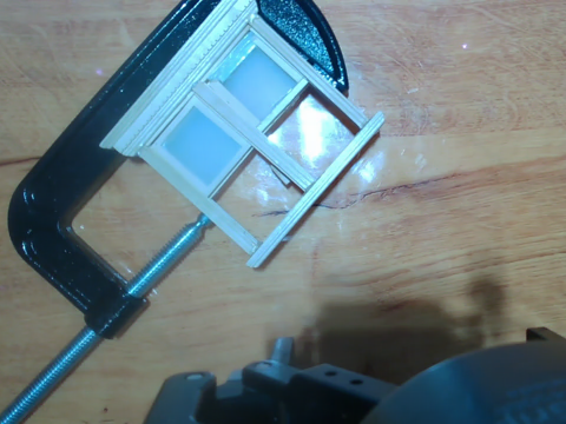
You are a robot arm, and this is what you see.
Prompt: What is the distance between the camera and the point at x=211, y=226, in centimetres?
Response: 42.9 centimetres, roughly.

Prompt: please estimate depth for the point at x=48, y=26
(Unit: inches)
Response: That's 17.1 inches.

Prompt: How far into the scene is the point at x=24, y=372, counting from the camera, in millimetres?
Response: The camera is 442 millimetres from the point at x=24, y=372.

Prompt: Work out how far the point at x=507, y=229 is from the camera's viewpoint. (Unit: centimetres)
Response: Roughly 41.5 centimetres from the viewpoint.

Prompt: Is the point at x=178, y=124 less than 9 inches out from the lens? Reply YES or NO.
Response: NO.

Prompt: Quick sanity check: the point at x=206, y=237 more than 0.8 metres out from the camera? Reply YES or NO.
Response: NO.

